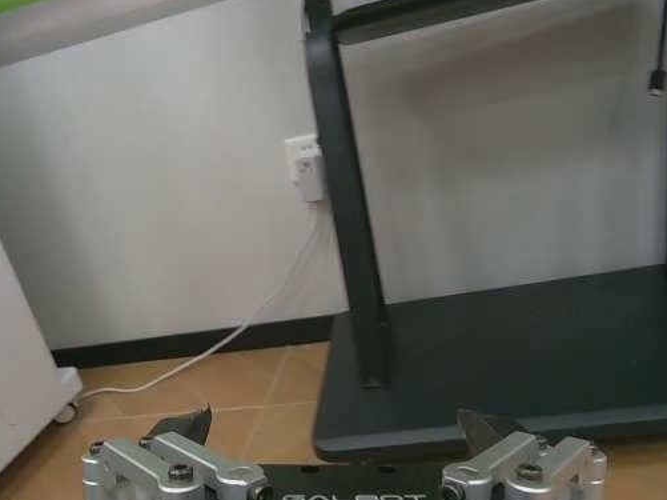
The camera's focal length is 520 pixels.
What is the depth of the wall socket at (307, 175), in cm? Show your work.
Actual size: about 12.4 cm
Edges: (301, 136), (311, 201)
Apparent size = sqrt((311 - 301)^2 + (201 - 136)^2) = 66 px
Depth = focal length * actual size / apparent size = 520 * 12.4 / 66 = 97.7 cm
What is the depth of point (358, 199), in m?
0.718
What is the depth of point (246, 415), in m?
0.941
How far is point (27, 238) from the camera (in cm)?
117.2
